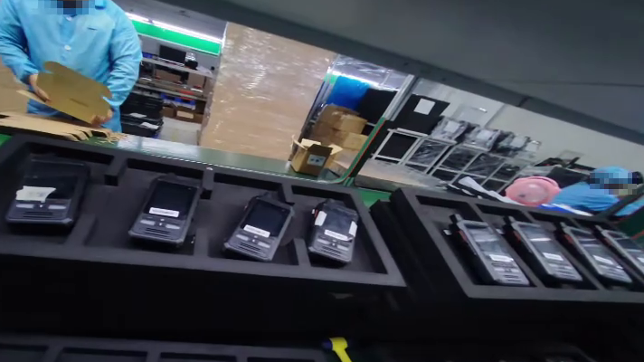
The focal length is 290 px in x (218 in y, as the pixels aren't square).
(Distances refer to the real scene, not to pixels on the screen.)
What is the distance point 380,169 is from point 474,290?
4.493ft

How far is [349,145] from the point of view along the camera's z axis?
3933mm

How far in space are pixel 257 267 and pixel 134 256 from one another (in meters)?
0.122

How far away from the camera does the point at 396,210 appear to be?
1.585 ft

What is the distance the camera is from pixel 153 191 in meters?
0.299

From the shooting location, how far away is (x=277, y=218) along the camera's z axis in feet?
1.149

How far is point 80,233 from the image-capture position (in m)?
0.215

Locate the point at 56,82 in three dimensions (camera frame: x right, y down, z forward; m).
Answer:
(-1.074, -0.551, 1.066)

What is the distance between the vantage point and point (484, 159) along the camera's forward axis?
5.296 meters

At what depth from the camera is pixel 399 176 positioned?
1746mm

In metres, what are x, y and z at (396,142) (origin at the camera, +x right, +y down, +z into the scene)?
(0.928, -0.639, 4.511)

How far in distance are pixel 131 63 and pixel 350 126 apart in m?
2.956

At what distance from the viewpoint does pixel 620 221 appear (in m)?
0.697

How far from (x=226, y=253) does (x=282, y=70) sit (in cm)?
348.6

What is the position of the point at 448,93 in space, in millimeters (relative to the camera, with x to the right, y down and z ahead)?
(2013, -1881, 6217)

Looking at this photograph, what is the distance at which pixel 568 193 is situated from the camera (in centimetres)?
315.6
